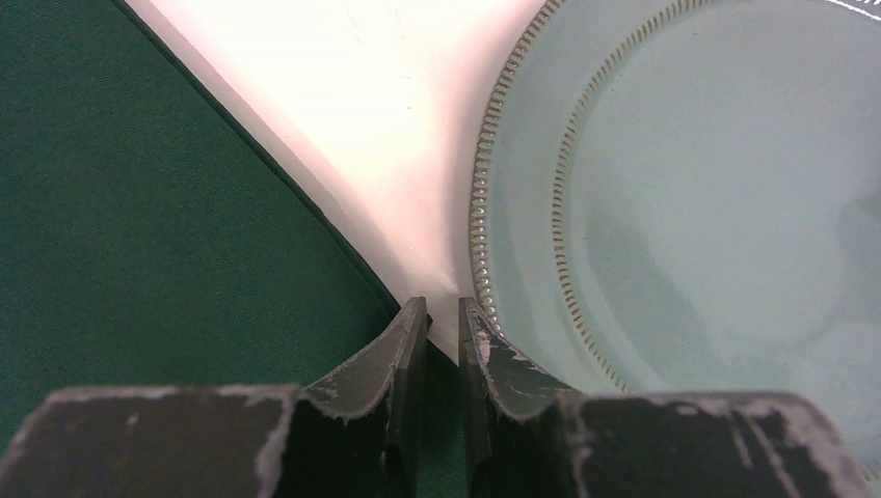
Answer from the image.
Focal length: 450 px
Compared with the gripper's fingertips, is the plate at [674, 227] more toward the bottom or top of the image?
top
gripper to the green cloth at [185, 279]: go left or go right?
left
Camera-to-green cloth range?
13.2 cm
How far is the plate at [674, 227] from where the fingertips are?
8.3 cm
